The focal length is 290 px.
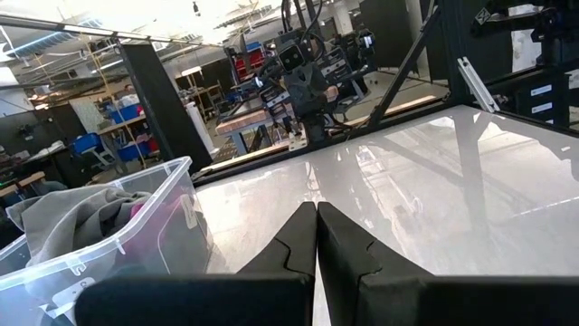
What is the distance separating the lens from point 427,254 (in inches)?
12.76

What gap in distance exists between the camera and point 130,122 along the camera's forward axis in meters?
4.677

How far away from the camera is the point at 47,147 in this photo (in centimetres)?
377.3

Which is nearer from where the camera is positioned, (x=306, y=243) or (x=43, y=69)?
(x=306, y=243)

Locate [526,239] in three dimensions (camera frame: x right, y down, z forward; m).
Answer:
(0.242, 0.076, 0.299)

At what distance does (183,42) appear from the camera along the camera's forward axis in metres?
4.443

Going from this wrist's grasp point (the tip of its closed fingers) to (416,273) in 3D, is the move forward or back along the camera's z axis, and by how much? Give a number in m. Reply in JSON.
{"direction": "back", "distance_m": 0.052}

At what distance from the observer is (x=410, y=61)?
2.267 feet

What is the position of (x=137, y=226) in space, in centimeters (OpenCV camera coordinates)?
(-15.1, 6.0, 28.6)

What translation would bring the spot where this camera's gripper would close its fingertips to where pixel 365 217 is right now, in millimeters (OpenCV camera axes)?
(97, 56, 314)

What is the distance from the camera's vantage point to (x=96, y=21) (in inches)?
161.51

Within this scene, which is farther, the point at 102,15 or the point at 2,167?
the point at 102,15

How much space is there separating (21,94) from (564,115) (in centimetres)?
544.5

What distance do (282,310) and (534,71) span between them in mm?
926

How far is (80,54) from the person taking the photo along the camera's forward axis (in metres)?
4.280

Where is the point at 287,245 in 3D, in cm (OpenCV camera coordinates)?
(-0.1, 1.9, 7.0)

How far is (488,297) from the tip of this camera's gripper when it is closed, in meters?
0.076

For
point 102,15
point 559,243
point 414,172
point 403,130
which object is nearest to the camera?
point 559,243

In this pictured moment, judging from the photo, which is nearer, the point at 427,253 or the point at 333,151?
the point at 427,253

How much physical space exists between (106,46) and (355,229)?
17.806ft

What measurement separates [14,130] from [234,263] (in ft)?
14.521

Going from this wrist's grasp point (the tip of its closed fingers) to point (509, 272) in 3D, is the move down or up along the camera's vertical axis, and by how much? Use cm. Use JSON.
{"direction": "down", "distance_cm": 8.1}

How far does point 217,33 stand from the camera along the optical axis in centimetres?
445.3

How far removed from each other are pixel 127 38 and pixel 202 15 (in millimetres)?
1172

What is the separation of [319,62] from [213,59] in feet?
14.706

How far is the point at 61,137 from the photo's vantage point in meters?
4.023

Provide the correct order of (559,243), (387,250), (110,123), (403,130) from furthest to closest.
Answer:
(110,123)
(403,130)
(559,243)
(387,250)
